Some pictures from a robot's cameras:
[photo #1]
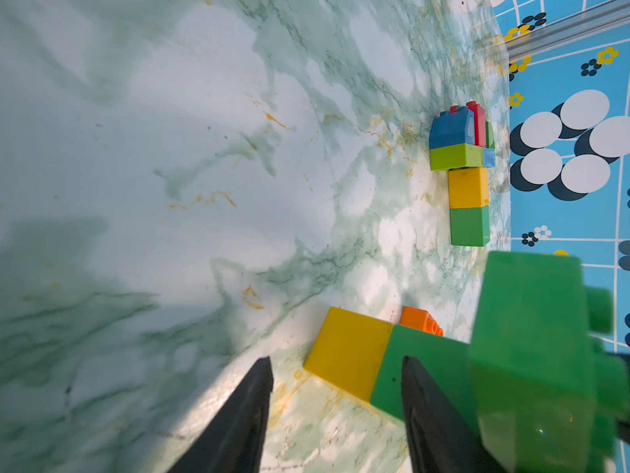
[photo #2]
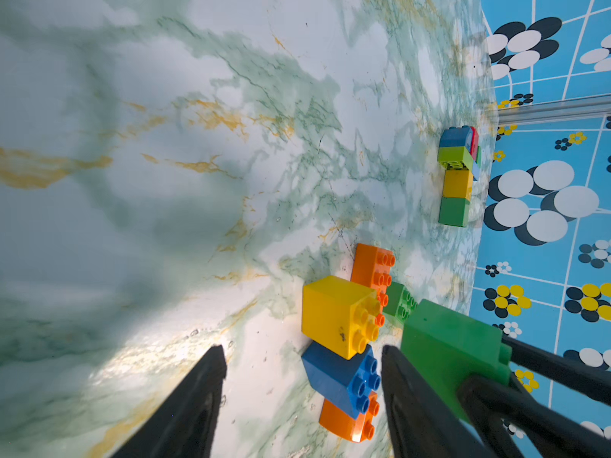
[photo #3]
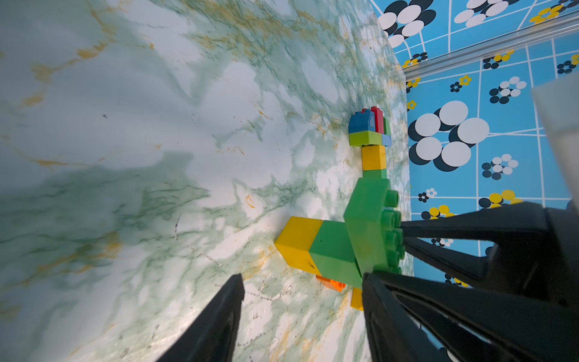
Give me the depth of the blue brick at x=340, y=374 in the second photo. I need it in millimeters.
The depth of the blue brick at x=340, y=374 in the second photo is 170 mm.

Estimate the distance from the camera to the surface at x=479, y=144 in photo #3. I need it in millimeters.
The camera is separated from the surface at x=479, y=144 in photo #3 by 621 mm.

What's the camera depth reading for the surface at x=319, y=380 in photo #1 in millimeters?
The camera sees the surface at x=319, y=380 in photo #1 at a depth of 141 mm.

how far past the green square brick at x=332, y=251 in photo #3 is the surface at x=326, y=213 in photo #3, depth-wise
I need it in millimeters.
Relative to the green square brick at x=332, y=251 in photo #3, the surface at x=326, y=213 in photo #3 is further back by 104 mm.

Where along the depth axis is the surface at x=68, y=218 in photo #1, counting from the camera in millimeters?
The camera's distance to the surface at x=68, y=218 in photo #1 comes out to 73 mm.

